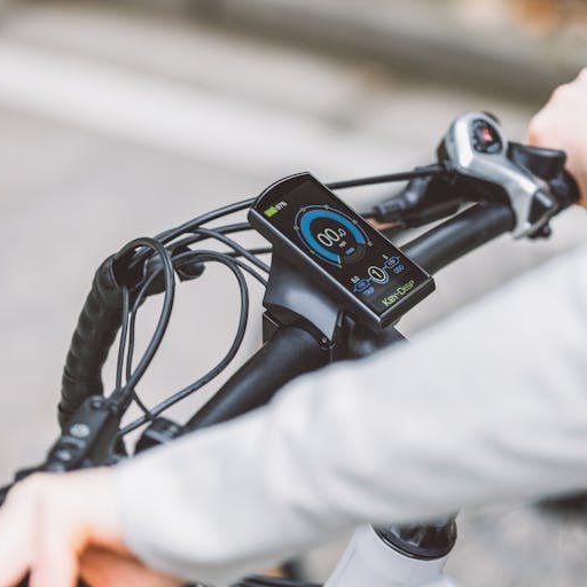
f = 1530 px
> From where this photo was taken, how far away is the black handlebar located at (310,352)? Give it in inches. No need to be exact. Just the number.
29
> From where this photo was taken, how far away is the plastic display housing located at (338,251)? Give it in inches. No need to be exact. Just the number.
29
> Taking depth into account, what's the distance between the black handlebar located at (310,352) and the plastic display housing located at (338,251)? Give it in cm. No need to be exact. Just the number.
5
